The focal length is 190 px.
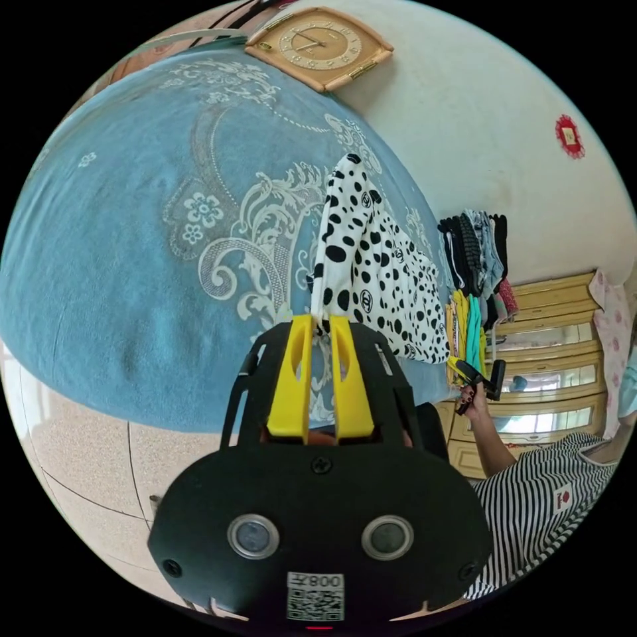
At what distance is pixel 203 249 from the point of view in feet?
0.561

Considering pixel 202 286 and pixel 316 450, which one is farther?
pixel 202 286

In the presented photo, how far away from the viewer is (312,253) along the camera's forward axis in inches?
10.89

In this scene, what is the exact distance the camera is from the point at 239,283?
20.0 cm

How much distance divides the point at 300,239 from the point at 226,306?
15.1cm

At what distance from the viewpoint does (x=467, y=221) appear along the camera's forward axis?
0.914 m

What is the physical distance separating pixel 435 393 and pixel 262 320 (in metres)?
0.765

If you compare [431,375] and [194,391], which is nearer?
[194,391]

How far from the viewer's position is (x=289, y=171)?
263 millimetres

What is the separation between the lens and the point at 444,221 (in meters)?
1.072

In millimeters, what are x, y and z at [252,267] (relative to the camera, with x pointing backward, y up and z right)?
(-211, 69, -85)

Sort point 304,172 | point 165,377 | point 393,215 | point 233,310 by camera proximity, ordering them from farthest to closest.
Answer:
1. point 393,215
2. point 304,172
3. point 233,310
4. point 165,377

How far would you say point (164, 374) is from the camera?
0.139 metres

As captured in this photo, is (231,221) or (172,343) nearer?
(172,343)

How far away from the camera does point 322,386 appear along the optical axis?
0.857ft

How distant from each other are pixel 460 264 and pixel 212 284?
4.303 ft

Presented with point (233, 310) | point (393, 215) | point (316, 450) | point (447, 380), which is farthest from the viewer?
point (447, 380)

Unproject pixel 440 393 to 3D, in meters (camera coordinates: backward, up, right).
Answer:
(-0.706, -0.311, 0.535)

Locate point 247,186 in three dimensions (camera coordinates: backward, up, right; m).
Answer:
(-0.210, 0.197, -0.106)

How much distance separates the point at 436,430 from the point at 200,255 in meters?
0.806

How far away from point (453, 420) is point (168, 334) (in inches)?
104.07

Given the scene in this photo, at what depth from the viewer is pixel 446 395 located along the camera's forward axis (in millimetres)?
785

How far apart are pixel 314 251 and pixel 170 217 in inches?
8.12
